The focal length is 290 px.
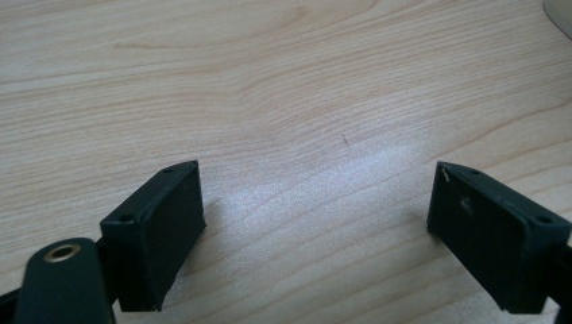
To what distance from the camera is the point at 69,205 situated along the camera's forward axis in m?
0.10

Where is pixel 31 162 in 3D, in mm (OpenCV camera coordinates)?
(-99, 0, 113)

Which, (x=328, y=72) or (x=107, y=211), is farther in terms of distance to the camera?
(x=328, y=72)

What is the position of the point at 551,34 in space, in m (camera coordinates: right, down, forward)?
(0.136, -0.066, 0.150)

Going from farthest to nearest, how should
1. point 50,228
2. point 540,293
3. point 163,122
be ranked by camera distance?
point 163,122, point 50,228, point 540,293

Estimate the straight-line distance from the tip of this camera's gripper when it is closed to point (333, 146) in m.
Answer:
0.02

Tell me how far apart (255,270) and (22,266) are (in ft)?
0.25

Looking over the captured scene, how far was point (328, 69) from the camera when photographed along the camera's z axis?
13.8cm

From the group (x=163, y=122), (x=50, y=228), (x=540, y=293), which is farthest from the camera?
(x=163, y=122)

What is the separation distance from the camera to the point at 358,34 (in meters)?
0.15

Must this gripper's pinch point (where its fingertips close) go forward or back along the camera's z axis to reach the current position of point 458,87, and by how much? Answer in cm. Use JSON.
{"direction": "forward", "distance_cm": 2.0}

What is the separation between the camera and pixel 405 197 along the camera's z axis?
0.354 ft

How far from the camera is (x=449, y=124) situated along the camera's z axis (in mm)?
123

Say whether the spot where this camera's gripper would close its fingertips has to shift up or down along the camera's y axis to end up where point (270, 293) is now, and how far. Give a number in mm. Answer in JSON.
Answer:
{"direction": "down", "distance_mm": 34}

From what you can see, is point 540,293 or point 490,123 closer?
point 540,293

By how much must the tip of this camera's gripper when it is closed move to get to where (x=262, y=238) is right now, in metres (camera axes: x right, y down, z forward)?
(-0.018, 0.019, -0.013)

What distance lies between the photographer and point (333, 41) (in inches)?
5.78

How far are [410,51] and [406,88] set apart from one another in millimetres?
25

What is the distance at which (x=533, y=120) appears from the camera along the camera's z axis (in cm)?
12.4

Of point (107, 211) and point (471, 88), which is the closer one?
point (107, 211)

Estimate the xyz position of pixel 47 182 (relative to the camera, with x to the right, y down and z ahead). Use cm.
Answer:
(-8.9, 0.8, 10.9)

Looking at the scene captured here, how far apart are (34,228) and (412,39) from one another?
180 mm

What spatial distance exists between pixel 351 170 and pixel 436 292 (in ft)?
0.16

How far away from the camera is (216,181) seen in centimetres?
11.0

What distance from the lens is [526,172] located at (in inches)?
4.45

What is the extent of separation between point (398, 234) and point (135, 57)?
5.52 inches

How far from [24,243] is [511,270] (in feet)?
0.46
